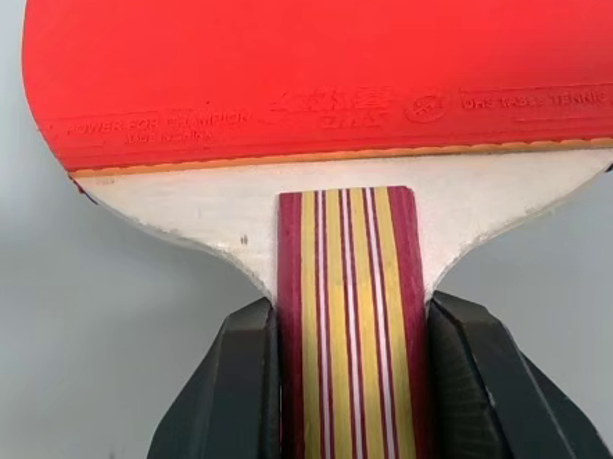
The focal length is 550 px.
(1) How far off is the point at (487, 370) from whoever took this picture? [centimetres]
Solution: around 6.6 centimetres
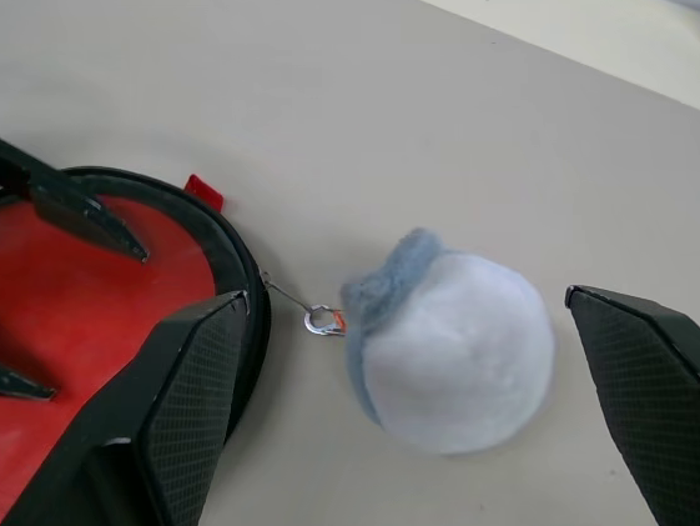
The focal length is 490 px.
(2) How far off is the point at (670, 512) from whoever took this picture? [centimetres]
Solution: around 7.0 centimetres
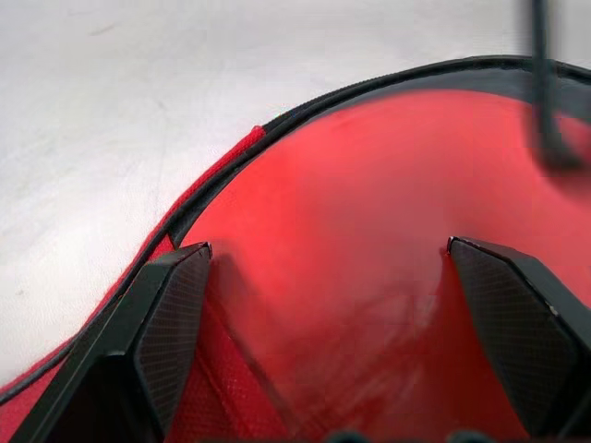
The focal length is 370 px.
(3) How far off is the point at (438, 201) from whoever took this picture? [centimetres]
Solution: around 10.9 centimetres
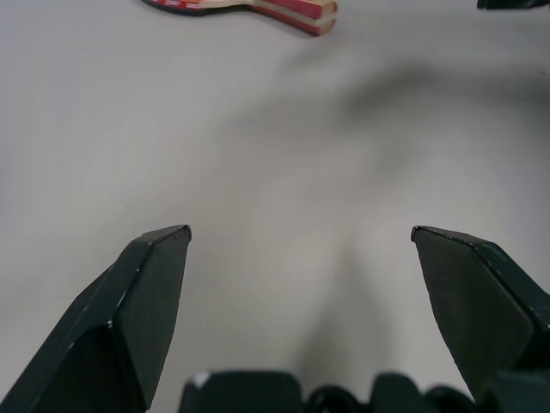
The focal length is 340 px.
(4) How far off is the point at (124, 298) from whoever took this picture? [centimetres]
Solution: around 6.1 centimetres
